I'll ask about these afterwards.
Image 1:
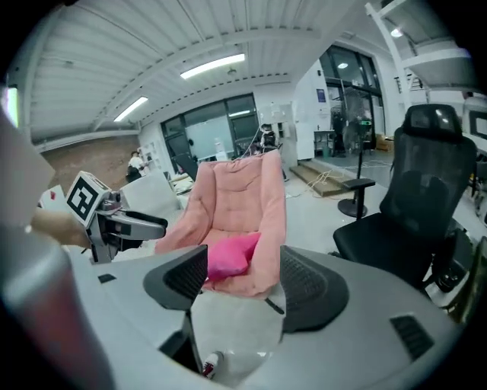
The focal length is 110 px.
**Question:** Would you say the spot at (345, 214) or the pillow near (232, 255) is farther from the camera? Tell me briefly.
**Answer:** It would be the spot at (345, 214).

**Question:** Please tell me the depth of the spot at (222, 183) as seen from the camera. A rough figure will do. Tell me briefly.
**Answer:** Estimated at 3 feet.

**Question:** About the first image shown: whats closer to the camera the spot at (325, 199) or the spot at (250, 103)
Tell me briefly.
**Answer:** The spot at (325, 199) sits closer.

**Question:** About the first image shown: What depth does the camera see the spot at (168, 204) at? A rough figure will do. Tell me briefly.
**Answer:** 4 feet.

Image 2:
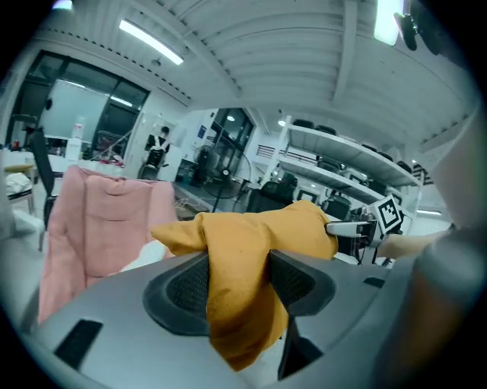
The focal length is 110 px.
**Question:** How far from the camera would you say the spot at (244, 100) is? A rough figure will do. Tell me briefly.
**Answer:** Roughly 7 feet from the viewpoint.

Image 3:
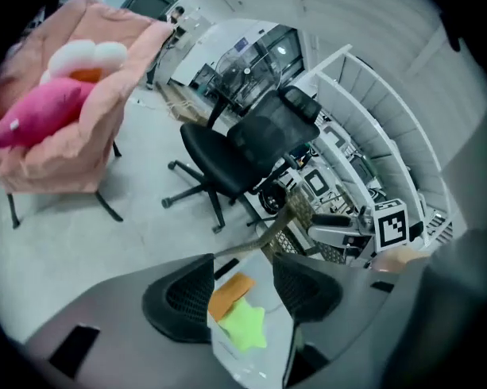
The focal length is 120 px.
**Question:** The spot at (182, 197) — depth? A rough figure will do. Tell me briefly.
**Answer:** I'd say 2 feet.

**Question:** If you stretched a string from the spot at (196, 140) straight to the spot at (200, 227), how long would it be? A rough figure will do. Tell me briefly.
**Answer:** About 2 feet apart.

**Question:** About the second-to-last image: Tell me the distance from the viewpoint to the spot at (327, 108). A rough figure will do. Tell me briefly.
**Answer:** 4 feet, roughly.

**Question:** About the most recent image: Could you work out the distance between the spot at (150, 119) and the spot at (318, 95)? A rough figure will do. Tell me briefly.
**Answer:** Approximately 6 feet.

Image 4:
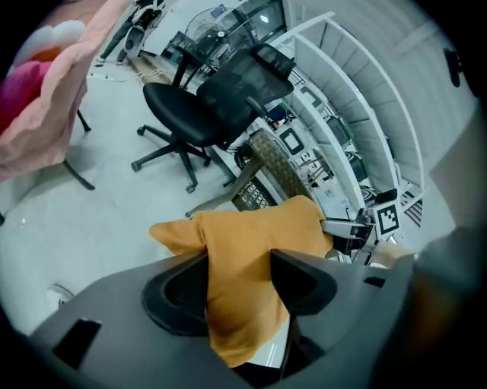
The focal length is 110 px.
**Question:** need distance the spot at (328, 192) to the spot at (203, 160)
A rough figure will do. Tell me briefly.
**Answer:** They're about 5 feet apart.

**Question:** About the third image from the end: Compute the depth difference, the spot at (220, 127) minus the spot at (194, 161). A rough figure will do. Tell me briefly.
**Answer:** Roughly 2 feet farther from the camera.

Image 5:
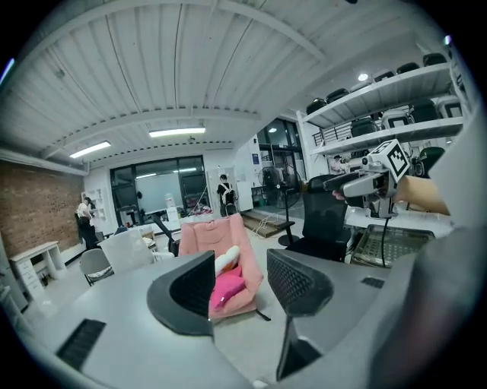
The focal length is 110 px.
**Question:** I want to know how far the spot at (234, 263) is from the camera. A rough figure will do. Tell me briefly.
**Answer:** 3 feet or so.

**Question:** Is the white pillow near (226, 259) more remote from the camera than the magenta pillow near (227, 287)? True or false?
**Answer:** true

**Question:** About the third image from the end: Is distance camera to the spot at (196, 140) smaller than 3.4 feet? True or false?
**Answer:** true

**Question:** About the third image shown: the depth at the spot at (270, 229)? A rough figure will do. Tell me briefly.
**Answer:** It's about 2 feet away.

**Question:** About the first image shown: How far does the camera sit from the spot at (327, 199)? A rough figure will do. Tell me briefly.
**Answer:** 5 feet from the camera.

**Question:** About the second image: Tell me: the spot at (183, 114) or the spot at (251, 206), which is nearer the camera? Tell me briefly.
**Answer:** That's the spot at (251, 206).

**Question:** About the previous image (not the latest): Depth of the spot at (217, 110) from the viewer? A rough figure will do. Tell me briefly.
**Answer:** 2 feet.

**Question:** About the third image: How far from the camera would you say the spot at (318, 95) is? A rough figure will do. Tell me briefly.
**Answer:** I'd estimate 3 feet.

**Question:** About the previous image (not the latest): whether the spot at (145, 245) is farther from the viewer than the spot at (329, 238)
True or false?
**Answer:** true

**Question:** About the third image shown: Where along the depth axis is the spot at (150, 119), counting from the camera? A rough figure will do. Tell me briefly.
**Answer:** About 3 feet from the camera.

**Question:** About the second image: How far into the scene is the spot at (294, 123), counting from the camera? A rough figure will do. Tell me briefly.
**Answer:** About 4 feet.

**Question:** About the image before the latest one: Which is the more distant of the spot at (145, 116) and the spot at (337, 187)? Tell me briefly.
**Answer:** The spot at (337, 187), it's more distant.

